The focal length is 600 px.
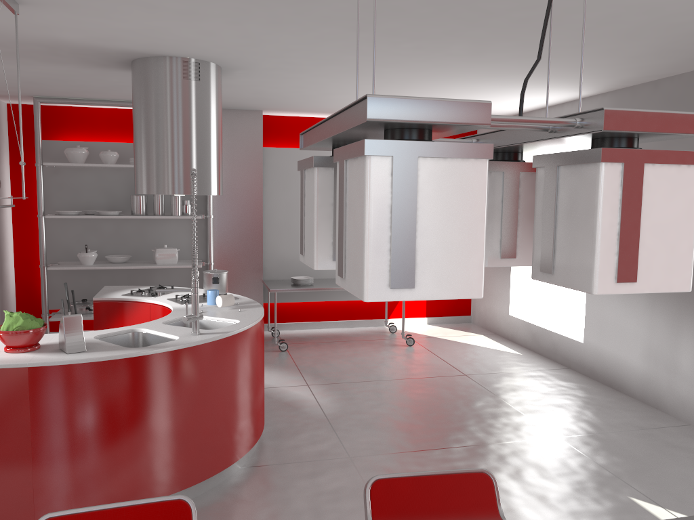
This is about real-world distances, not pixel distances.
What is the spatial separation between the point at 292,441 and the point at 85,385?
1.63m

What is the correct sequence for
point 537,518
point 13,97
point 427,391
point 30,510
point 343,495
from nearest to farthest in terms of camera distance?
point 30,510 → point 537,518 → point 343,495 → point 427,391 → point 13,97

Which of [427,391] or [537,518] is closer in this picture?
[537,518]

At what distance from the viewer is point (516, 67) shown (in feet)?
14.3

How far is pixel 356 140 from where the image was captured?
0.59 m

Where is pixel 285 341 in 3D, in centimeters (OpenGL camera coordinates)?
(-70, -93, -685)

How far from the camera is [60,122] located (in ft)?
21.6

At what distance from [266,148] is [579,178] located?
6.53 meters

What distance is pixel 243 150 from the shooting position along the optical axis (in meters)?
6.72

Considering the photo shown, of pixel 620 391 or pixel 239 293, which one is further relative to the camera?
pixel 239 293

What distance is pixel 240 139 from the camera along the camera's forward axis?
22.0 ft

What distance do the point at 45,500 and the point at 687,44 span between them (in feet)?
14.2

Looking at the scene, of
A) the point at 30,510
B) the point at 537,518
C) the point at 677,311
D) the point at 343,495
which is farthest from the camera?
the point at 677,311

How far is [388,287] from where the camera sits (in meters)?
0.46

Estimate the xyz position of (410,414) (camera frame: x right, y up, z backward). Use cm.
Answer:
(48, -118, -460)

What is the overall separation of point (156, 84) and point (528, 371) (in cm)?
415

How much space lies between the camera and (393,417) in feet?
14.9

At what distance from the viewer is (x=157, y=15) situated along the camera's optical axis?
3.19 meters

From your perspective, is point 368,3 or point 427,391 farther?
point 427,391

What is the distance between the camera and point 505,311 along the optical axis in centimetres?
711

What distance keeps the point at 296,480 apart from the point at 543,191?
3269 mm

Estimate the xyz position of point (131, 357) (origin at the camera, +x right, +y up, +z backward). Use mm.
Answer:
(-1053, -478, -2932)

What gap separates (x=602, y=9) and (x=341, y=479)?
291 cm
